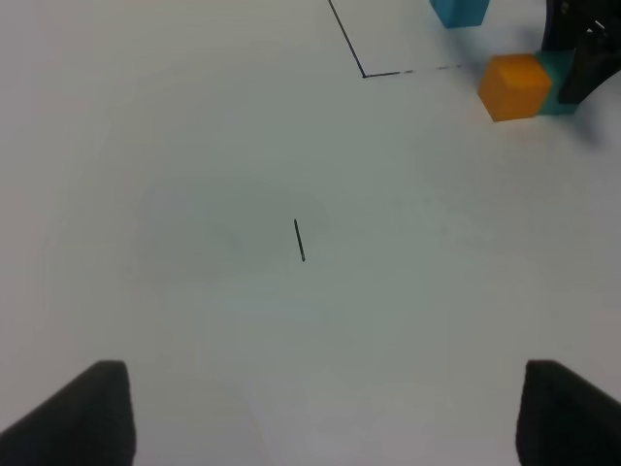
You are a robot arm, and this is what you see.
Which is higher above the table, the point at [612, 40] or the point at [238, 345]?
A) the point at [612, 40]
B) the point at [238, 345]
A
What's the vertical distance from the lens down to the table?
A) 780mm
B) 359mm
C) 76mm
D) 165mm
B
